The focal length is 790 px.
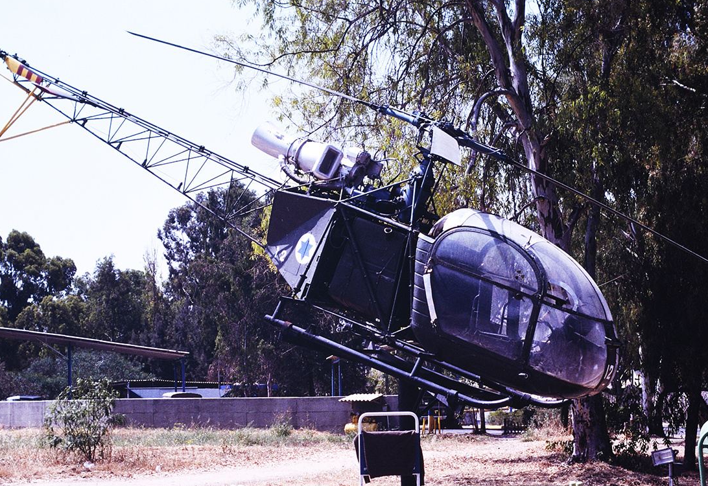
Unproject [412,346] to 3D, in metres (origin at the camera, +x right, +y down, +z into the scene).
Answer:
(0.65, 1.17, 8.83)

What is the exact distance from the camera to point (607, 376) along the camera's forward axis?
8.24 m

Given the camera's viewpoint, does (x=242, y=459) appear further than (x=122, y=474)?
Yes

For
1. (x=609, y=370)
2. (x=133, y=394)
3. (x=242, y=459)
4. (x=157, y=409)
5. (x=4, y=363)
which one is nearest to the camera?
(x=609, y=370)

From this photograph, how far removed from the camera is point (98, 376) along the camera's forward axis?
172 feet

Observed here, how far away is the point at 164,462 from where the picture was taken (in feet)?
70.6

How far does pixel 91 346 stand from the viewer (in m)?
36.2

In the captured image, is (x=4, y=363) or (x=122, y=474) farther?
(x=4, y=363)

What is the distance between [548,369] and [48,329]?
64.3 meters

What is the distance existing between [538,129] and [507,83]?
1.38 m

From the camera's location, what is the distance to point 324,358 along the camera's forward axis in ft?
163

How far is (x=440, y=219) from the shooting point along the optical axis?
9105mm

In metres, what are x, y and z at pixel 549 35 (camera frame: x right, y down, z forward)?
(4.52, -4.80, 18.31)

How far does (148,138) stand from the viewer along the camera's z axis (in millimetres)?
12052

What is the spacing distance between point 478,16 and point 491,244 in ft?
36.1

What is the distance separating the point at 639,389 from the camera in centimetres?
2113

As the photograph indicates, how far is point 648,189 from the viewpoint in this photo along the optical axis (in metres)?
19.4

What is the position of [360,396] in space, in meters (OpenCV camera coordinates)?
(0.30, 6.69, 33.99)

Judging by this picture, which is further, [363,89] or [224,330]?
[224,330]

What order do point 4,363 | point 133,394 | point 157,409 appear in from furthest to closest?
point 4,363
point 133,394
point 157,409

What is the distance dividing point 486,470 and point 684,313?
6328 millimetres

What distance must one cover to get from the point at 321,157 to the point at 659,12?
37.4 ft

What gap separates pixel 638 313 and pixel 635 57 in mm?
6467
